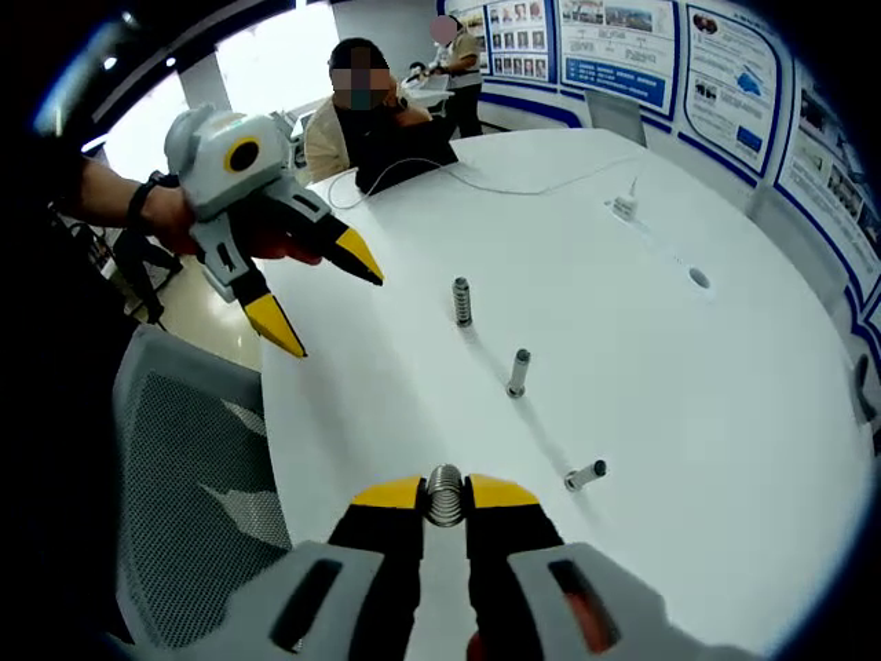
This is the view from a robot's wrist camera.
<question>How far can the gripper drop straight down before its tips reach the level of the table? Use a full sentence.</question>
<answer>To bring its tips level with the table, the hand must descend 0.096 m.</answer>
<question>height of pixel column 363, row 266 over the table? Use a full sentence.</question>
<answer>Relative to the table, the height of pixel column 363, row 266 is 0.108 m.</answer>
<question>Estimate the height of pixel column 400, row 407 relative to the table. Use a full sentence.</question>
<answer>Measured up from the table, pixel column 400, row 407 is at 0.000 m.</answer>
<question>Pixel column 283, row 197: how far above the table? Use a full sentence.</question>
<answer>Measured up from the table, pixel column 283, row 197 is at 0.166 m.</answer>
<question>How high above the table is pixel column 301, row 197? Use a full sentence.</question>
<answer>Pixel column 301, row 197 is 0.159 m above the table.</answer>
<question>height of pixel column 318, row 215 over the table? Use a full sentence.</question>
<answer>Measured up from the table, pixel column 318, row 215 is at 0.146 m.</answer>
